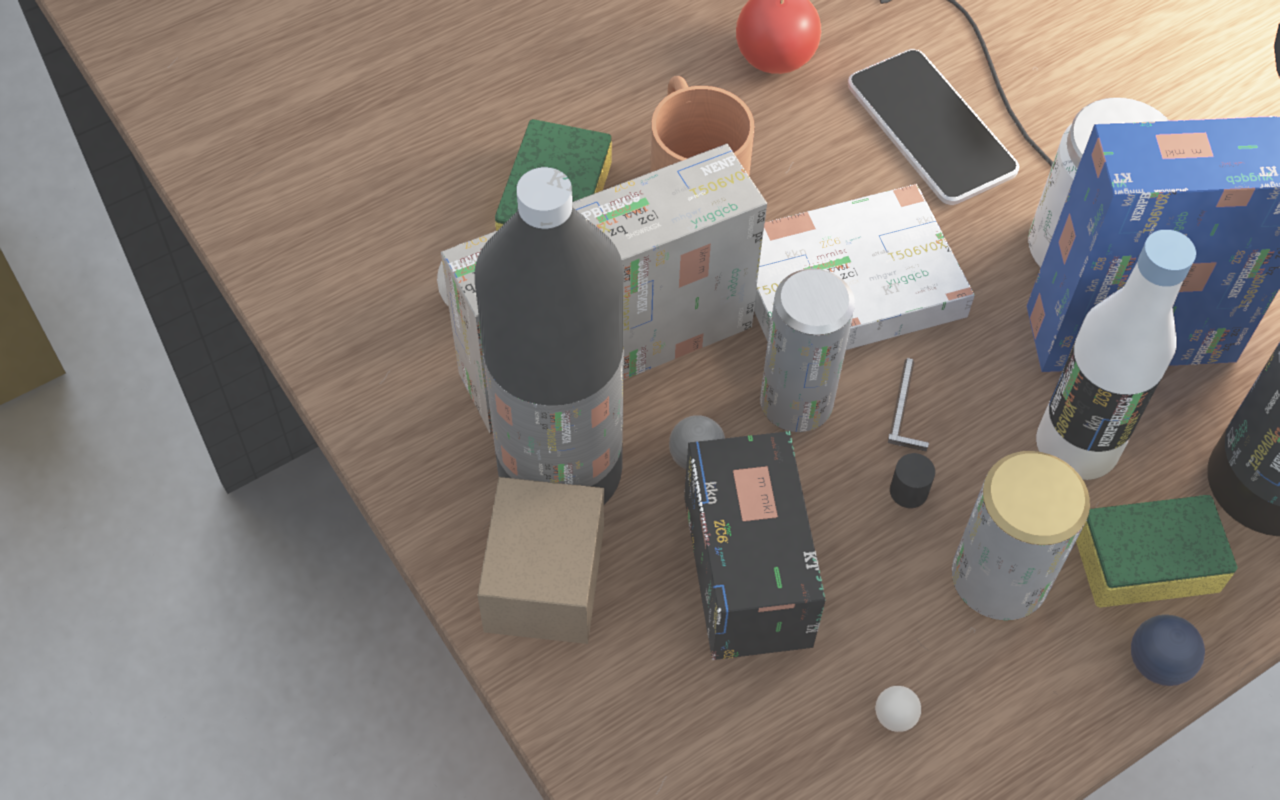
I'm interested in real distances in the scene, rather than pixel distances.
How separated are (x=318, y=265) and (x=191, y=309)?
0.684m

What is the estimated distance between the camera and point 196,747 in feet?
6.684

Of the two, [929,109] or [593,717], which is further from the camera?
[929,109]

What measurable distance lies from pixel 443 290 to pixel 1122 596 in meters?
0.521

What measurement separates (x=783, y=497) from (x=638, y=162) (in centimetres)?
36.3

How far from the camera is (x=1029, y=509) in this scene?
102.2 cm

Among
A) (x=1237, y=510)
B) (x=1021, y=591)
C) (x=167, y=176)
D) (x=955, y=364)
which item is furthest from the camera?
(x=167, y=176)

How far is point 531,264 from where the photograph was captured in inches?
36.64

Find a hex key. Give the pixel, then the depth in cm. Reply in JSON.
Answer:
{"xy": [901, 411], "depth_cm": 119.3}

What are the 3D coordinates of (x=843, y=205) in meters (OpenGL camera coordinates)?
(0.155, 0.148, -1.261)

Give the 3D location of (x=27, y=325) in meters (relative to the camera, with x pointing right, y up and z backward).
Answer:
(-0.811, 0.099, -2.197)

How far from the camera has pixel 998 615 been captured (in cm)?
110.5

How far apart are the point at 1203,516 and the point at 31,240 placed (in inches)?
73.29

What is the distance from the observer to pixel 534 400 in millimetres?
1015

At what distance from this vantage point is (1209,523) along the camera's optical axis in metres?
1.114

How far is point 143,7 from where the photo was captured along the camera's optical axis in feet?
4.593

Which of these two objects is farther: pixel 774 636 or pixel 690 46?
pixel 690 46

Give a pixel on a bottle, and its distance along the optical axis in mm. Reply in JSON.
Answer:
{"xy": [1117, 361], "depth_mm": 1053}

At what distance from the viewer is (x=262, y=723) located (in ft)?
6.741
